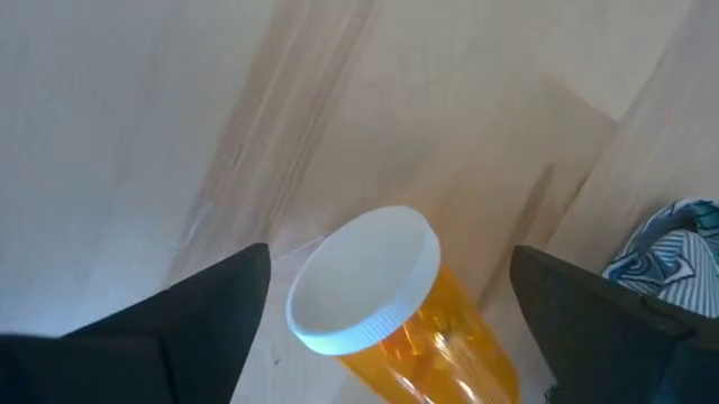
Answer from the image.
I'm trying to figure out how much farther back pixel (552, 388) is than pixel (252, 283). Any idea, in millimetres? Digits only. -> 65
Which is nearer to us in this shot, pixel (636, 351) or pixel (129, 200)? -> pixel (636, 351)
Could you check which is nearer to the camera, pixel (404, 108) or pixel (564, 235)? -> pixel (404, 108)
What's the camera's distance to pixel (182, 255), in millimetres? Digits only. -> 107
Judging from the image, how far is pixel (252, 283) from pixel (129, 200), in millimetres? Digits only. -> 44
